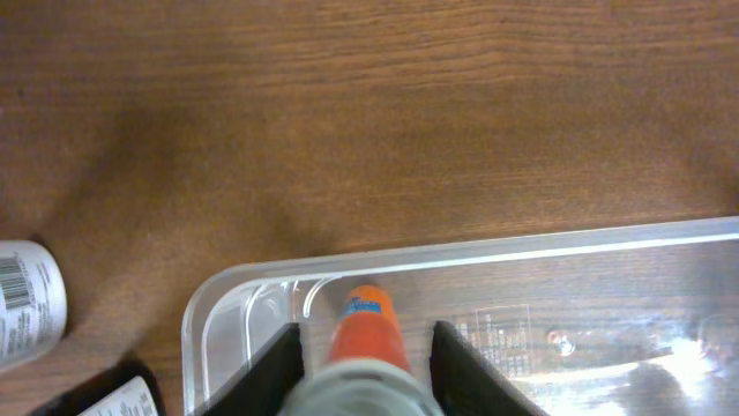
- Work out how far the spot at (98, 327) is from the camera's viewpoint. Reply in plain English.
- I'd estimate 21.1 cm.
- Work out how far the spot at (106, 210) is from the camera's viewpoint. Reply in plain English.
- I'd estimate 21.4 cm.
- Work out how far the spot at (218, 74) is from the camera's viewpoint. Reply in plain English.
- I'd estimate 21.8 cm.
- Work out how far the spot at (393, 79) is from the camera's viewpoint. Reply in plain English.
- I'd estimate 21.7 cm.
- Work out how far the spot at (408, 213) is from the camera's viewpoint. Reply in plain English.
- I'd estimate 21.3 cm.
